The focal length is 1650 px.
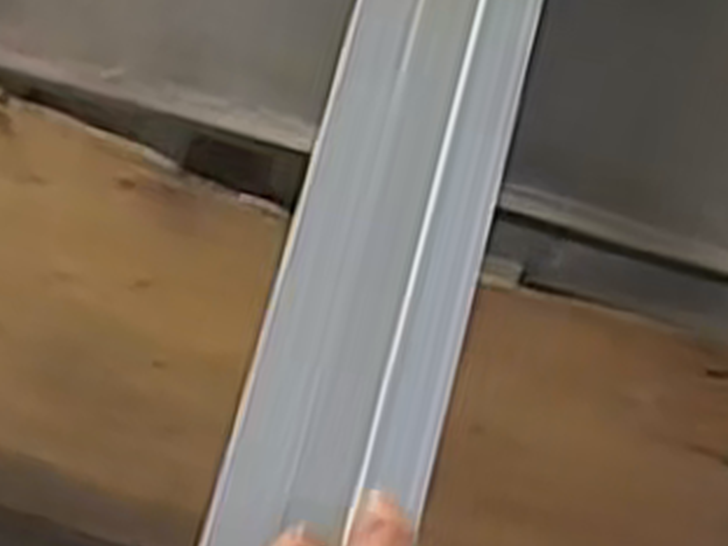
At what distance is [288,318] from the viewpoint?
2.151 ft

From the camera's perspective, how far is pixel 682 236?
2.379 ft

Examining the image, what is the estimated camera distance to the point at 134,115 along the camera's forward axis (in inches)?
29.22

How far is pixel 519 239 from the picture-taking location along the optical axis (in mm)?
1492

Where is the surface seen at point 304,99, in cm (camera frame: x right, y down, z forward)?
(-2.7, -7.9, 75.1)

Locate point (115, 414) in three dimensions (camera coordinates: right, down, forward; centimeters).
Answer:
(-15.8, 9.0, 105.7)

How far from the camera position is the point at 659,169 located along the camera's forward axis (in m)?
0.753

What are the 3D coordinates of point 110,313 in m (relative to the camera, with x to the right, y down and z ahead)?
(-0.137, 0.022, 0.901)

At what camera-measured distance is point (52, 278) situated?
0.905 m

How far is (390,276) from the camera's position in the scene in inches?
26.34

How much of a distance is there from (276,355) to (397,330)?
0.050 m

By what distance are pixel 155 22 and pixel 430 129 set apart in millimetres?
154

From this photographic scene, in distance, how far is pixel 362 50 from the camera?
27.81 inches

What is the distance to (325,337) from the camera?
2.150ft
